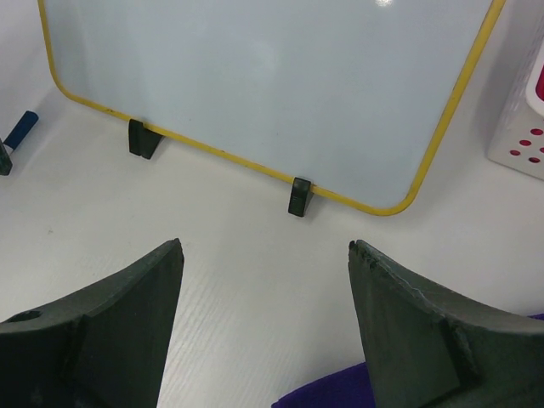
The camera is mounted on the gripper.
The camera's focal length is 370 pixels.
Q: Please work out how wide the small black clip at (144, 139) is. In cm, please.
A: 2.9
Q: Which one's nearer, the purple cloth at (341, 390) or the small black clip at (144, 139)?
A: purple cloth
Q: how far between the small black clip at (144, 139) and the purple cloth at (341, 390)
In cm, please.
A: 25.4
